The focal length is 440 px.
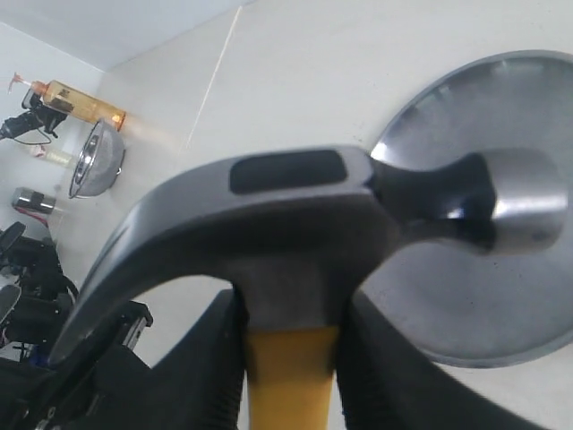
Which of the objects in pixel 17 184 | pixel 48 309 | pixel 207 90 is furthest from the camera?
pixel 17 184

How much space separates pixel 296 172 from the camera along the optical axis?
0.257 ft

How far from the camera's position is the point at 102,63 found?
1.720m

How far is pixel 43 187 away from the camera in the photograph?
1.955m

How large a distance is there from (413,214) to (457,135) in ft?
0.898

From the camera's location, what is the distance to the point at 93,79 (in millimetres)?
1877

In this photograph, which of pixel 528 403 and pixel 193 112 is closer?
pixel 528 403

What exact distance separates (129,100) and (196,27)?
0.417 metres

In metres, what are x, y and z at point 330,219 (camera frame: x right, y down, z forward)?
(0.008, 0.003, 0.074)

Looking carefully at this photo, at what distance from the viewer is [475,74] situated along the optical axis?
0.332 meters

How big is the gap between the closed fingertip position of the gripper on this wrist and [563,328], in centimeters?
17.7

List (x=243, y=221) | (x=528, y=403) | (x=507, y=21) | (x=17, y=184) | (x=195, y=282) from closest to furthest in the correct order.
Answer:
1. (x=243, y=221)
2. (x=528, y=403)
3. (x=507, y=21)
4. (x=195, y=282)
5. (x=17, y=184)

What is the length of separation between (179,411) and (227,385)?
0.027 m

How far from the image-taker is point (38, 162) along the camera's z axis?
1.935 m

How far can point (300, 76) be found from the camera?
0.559 metres

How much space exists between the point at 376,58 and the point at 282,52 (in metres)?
0.210

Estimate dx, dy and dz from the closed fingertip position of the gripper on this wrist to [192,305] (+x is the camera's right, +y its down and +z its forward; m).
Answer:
(-0.123, 0.106, 0.460)

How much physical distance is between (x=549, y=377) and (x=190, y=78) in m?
0.840

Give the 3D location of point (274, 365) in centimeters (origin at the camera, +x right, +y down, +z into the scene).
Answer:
(-0.3, 3.9, 10.2)

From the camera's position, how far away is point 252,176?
79 millimetres

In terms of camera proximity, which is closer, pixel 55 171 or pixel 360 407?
pixel 360 407

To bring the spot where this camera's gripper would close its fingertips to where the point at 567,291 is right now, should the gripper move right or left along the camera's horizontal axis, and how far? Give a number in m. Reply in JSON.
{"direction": "right", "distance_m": 0.147}

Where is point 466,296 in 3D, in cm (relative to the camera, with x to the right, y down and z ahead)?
(11.4, 6.1, 28.0)

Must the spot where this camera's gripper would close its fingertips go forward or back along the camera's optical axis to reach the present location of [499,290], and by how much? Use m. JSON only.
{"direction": "forward", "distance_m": 0.146}

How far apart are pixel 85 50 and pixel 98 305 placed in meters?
1.781

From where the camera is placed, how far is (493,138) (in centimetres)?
30.5

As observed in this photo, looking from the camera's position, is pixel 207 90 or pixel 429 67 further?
pixel 207 90
